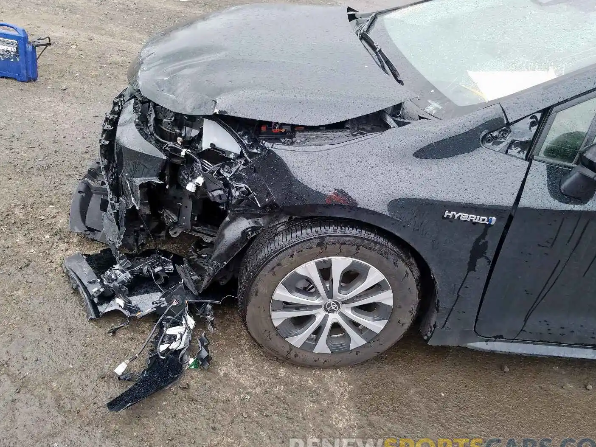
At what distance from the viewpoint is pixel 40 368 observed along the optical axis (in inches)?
98.2

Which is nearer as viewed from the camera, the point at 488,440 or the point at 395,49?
the point at 488,440

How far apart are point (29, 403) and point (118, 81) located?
3.59 meters

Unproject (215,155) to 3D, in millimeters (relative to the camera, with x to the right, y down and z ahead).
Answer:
(-382, -316, 2463)

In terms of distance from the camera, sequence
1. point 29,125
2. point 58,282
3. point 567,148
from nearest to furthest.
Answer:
point 567,148, point 58,282, point 29,125

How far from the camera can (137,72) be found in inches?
112

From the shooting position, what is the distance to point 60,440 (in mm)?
2224

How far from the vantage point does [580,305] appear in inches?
96.2

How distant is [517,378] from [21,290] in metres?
2.71

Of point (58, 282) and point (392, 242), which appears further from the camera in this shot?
point (58, 282)

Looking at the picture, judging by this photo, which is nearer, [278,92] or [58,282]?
[278,92]

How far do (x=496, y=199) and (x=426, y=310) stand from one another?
734mm

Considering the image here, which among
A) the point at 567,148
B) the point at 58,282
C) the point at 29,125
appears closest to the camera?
the point at 567,148

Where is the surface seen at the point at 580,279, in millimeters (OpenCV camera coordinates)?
(1262, 253, 2372)

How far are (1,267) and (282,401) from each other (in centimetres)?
176

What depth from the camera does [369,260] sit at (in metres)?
2.38

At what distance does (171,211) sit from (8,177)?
1536 mm

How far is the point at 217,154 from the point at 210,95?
270mm

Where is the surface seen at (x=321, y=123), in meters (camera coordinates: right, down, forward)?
(0.10, -0.44, 2.31)

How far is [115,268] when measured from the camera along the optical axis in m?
2.82

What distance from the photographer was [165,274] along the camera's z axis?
2.88 meters

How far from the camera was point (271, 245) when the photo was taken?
2.40 meters

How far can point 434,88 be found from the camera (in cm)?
257
